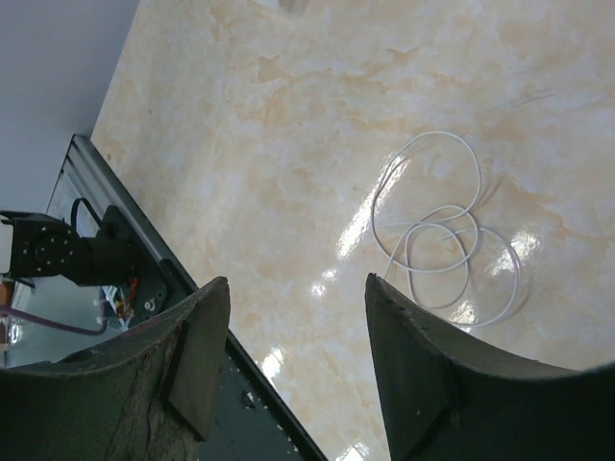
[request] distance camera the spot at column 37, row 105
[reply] Depth: 59.9 centimetres.
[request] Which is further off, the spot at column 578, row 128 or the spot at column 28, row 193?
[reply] Looks like the spot at column 28, row 193.
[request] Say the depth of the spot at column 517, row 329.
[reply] 23.7 centimetres or so.
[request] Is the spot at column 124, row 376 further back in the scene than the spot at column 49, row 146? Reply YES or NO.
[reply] NO
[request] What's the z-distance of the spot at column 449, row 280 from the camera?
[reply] Maybe 26.4 centimetres.
